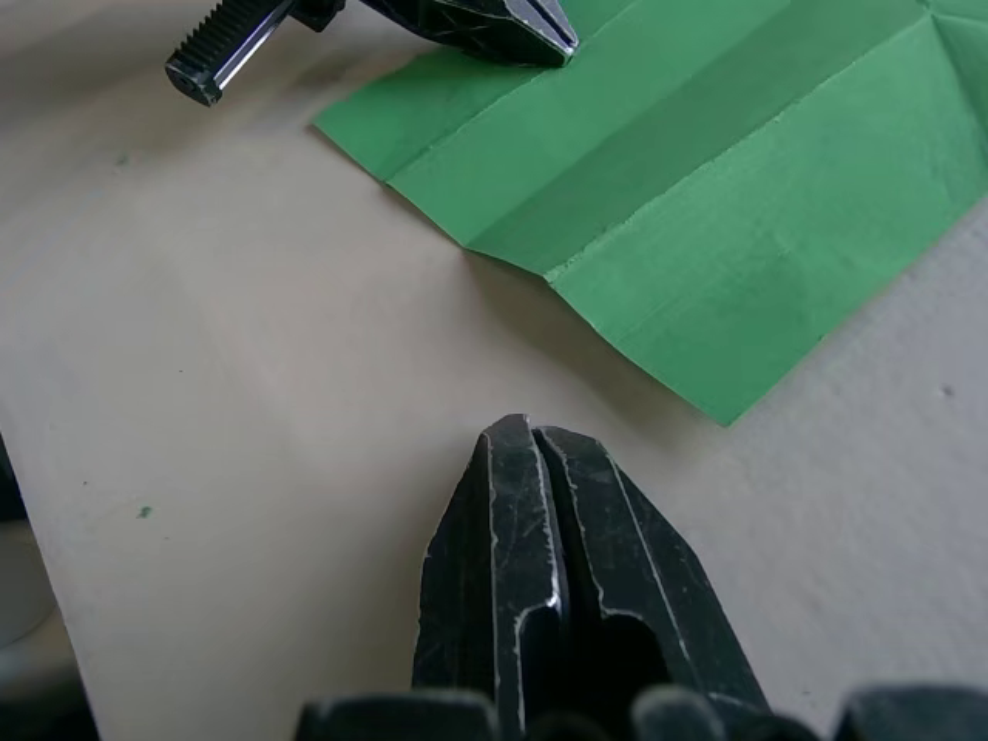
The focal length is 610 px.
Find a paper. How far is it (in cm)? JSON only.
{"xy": [695, 172], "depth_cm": 12.0}
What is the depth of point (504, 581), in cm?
6.0
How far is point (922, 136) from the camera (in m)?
0.120
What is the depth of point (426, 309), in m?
0.133
